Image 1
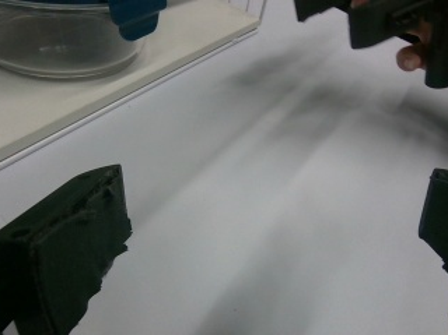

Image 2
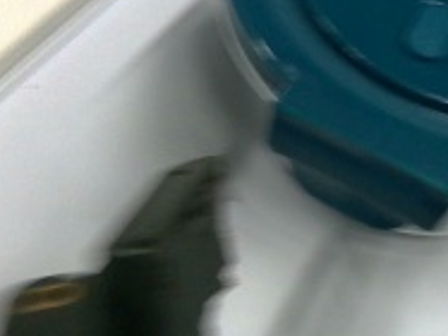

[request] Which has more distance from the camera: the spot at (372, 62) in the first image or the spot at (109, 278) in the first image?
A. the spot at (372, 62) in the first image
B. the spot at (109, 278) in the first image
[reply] A.
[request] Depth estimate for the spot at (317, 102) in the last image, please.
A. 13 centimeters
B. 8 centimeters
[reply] A.
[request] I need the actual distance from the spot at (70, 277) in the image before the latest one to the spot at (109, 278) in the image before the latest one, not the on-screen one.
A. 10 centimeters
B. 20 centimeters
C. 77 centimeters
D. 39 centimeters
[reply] A.
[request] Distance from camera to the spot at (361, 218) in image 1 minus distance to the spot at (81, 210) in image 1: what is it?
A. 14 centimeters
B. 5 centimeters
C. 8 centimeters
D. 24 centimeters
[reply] A.
